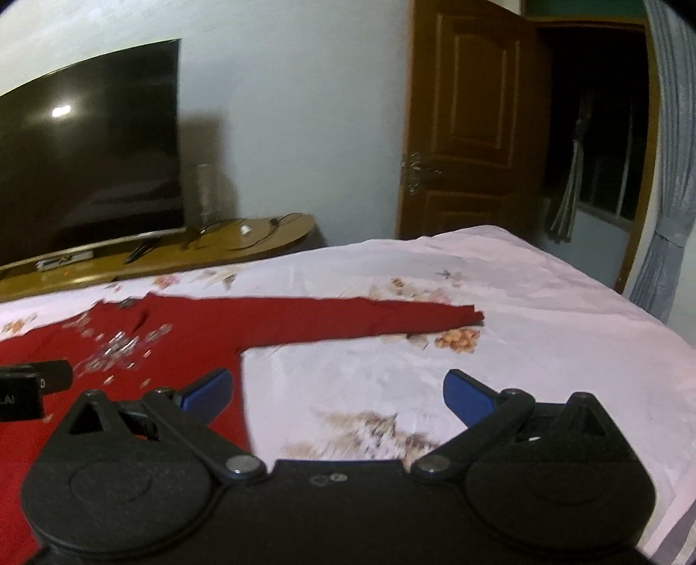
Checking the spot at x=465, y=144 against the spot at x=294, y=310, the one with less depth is the spot at x=294, y=310.
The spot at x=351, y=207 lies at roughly 1.49 m from the camera.
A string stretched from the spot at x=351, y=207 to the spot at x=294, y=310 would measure 1.05 m.
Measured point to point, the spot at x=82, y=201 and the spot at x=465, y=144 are 1.64 m apart.
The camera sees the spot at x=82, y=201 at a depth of 0.85 m.
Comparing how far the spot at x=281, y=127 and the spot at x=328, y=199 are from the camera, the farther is the spot at x=328, y=199.
